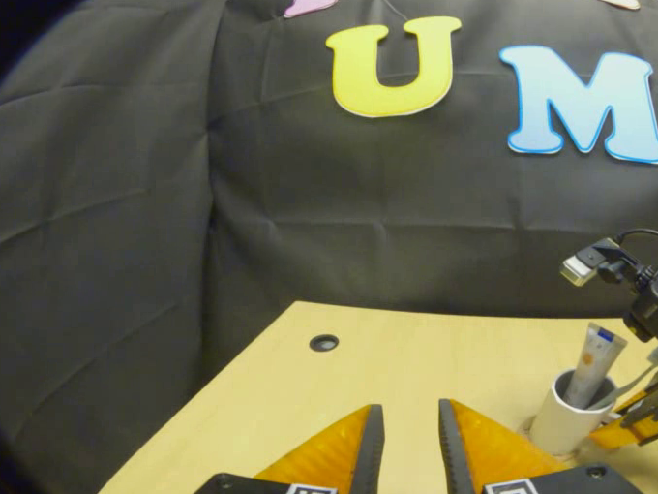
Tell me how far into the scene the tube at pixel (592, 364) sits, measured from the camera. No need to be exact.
Approximately 23 cm.
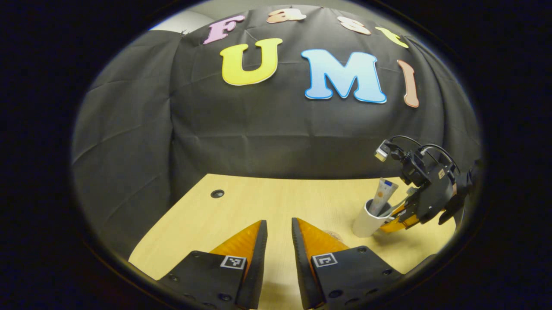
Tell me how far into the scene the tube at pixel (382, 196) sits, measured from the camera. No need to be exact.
Approximately 26 cm.
